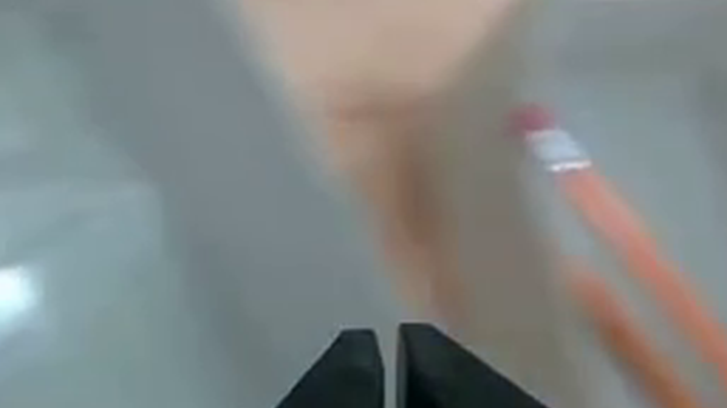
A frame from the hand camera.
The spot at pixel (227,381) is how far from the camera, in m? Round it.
0.24
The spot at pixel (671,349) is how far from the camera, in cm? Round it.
31
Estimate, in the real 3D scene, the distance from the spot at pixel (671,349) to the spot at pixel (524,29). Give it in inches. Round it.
5
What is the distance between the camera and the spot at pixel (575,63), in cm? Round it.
32
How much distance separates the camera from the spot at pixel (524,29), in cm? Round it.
23
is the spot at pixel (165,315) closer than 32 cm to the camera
yes
